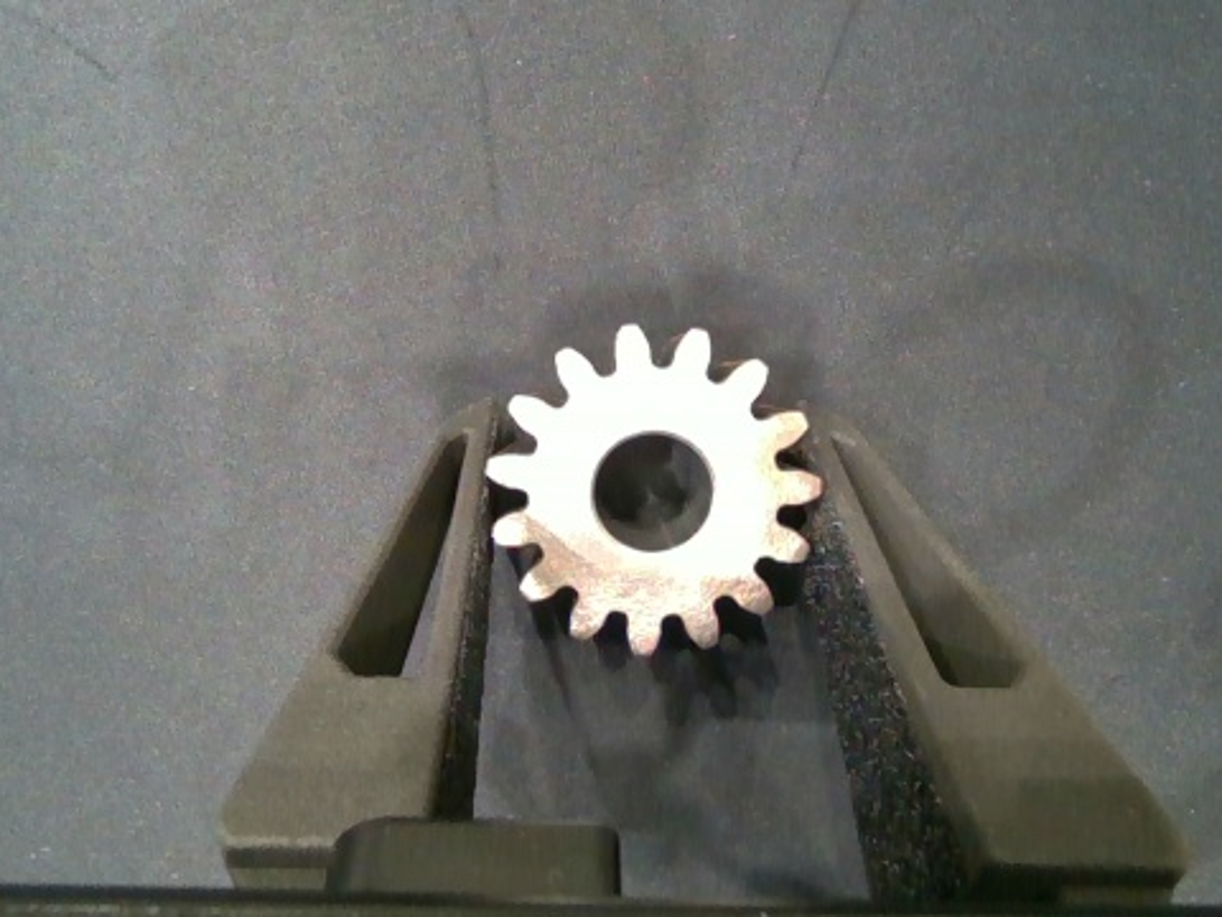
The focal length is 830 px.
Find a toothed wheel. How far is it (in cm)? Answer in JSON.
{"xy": [655, 485], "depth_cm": 12.4}
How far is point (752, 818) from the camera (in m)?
0.137
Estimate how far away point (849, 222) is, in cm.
12.6
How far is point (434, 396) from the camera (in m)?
0.131
